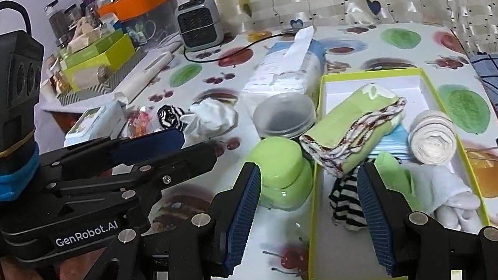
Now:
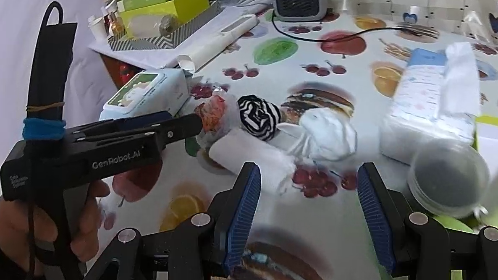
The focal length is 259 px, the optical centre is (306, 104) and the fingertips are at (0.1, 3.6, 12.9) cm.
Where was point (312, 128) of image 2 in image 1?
[197, 112]
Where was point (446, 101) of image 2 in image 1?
[278, 68]
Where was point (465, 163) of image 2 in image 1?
[286, 103]
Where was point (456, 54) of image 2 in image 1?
[301, 37]
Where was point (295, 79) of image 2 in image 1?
[198, 90]
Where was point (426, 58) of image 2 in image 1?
[278, 48]
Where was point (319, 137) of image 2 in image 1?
[203, 117]
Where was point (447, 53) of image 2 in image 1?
[295, 39]
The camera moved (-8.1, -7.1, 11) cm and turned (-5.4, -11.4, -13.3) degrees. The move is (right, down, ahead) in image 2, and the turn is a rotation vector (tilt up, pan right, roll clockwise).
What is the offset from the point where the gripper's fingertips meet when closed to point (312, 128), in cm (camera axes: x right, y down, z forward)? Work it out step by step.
Same point in image 1: (197, 112)
Lens distortion: small
Without the rotation = (197, 112) rotated by (5.4, 11.4, 13.3) degrees = (257, 70)
Parallax in y = 70 - 128 = -58 px
Pixels from centre = 70 - 104 = -34 px
Depth = (focal length × move down - pixels from centre × move ahead) / parallax = (259 × (-7.1) - (-34) × 11) / (-58) = (-1838.9 - (-374)) / (-58) = -1464.9 / (-58) = 25.3 cm
Right of the camera = (x - centre x) × depth / focal length = (312 - 306) × 25.3 / 259 = 0.6 cm
Down from the camera = (y - centre y) × depth / focal length = (128 - 104) × 25.3 / 259 = 2.3 cm
From the fingertips = (right, down, depth) - fingertips = (0.6, 2.3, 25.3) - (0.1, 3.6, 12.9) = (0.5, -1.3, 12.4) cm
Between the fingers? no
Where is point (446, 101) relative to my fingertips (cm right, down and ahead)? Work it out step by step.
Same point in image 1: (278, 68)
Lens distortion: too large to triangulate
Depth by eye ≈ 20.6 cm
Right of the camera ≈ 12.4 cm
Down from the camera ≈ -0.3 cm
From the fingertips = (right, down, depth) - fingertips = (12.4, -0.3, 20.6) - (0.1, 3.6, 12.9) = (12.3, -3.9, 7.7) cm
Between the fingers? no
